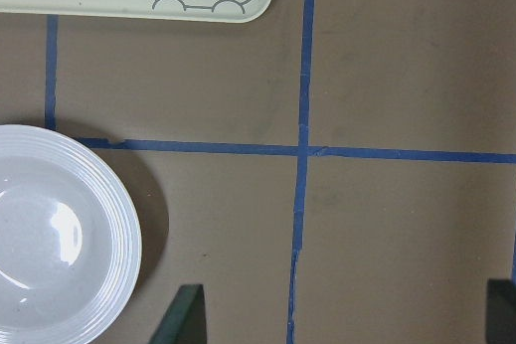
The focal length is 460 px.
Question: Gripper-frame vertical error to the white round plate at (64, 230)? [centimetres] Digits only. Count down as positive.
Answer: 7.5

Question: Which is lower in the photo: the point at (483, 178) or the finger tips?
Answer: the finger tips

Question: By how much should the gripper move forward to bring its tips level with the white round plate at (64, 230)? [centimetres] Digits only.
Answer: 27.9

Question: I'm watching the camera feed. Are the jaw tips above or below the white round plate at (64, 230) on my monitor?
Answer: below

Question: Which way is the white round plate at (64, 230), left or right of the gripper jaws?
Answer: left

